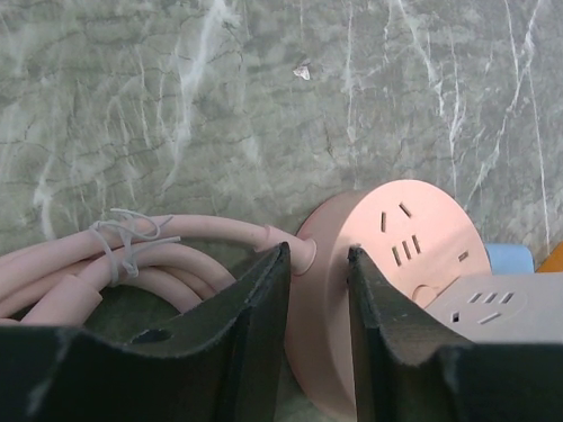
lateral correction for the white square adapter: right by 0.071 m
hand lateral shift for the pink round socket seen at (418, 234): right by 0.039 m
